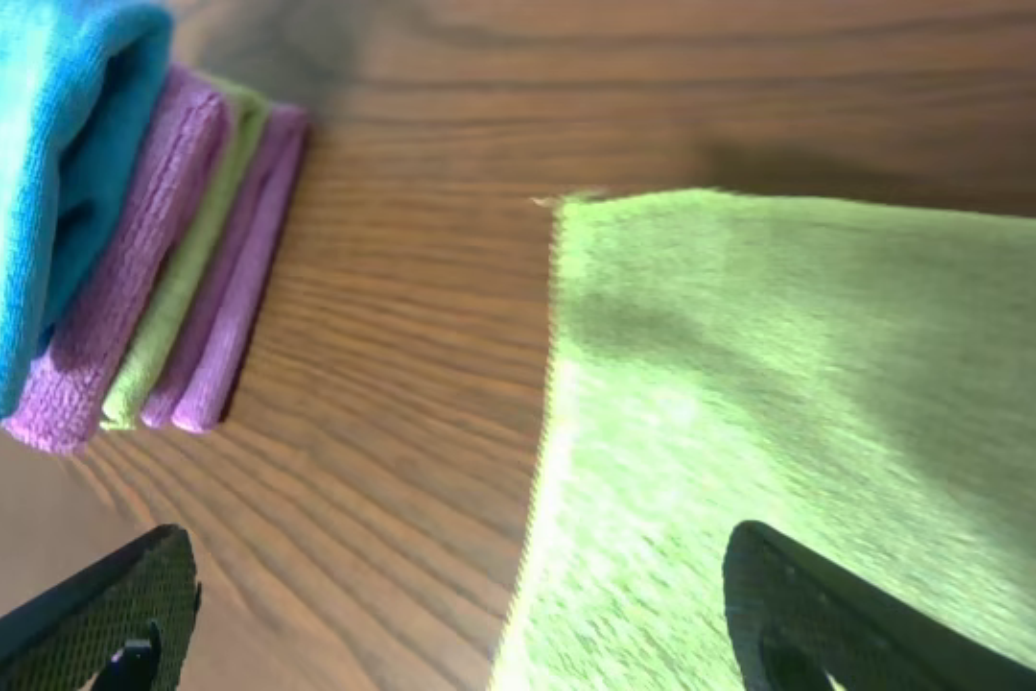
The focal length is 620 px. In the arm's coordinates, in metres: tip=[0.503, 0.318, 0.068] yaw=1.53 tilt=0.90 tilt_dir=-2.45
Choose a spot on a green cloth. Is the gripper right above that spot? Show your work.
Green cloth: at (808, 384)
Going straight down, the gripper lands at: (645, 532)
Error right in the picture ≈ 0.039 m
Error up in the picture ≈ 0.033 m
Picture right, in the arm's axes = (cos(yaw), sin(yaw)) = (cos(1.53), sin(1.53)) = (0.041, 0.999)
Picture up, in the arm's axes = (-sin(yaw), cos(yaw)) = (-0.999, 0.041)
Move = error right * picture right + error up * picture up = 0.039 * (0.041, 0.999) + 0.033 * (-0.999, 0.041) = (-0.031, 0.040) m
New position = tip + move = (0.503, 0.318) + (-0.031, 0.040) = (0.472, 0.358) m
Length of the move = sqrt((-0.031)^2 + 0.040^2) = 0.051 m
Lined up (within 0.02 m)? 0.051 >= 0.02, so no
